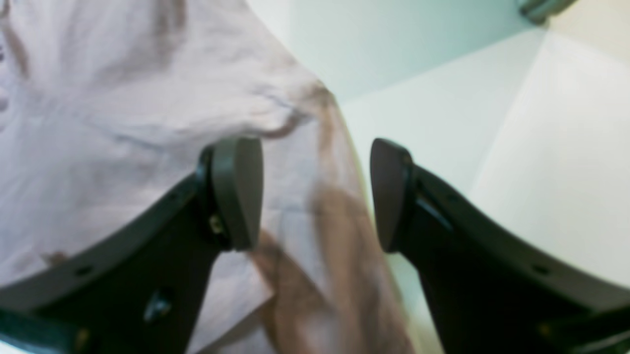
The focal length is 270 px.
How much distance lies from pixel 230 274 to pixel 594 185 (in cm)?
24.1

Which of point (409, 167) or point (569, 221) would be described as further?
point (569, 221)

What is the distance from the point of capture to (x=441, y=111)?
17.6 centimetres

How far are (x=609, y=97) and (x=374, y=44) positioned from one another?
16.9 cm

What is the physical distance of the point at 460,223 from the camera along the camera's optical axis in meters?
0.066

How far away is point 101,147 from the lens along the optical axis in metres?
0.161

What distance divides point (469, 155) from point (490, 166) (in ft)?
0.051

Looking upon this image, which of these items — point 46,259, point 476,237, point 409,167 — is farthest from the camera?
point 46,259

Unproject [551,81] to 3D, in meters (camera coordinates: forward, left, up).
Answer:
(0.183, -0.162, 0.066)

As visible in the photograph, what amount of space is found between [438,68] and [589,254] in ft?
0.508

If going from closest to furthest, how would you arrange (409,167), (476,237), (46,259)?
1. (476,237)
2. (409,167)
3. (46,259)

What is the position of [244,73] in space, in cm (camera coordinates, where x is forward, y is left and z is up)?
(17.1, 4.6, 6.6)

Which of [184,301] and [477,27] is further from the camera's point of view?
[477,27]

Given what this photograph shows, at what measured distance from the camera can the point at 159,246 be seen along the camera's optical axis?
0.213 ft

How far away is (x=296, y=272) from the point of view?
15.9 centimetres

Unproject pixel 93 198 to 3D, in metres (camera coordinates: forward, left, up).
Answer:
(0.156, 0.130, -0.012)

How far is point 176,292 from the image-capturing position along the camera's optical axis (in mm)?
70

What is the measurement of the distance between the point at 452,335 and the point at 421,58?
16.7 centimetres

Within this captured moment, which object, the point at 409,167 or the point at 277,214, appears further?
the point at 277,214

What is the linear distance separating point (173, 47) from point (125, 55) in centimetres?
3.0

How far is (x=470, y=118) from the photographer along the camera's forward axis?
17.6 cm

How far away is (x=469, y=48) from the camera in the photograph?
0.182 m

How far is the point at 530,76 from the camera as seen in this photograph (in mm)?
183
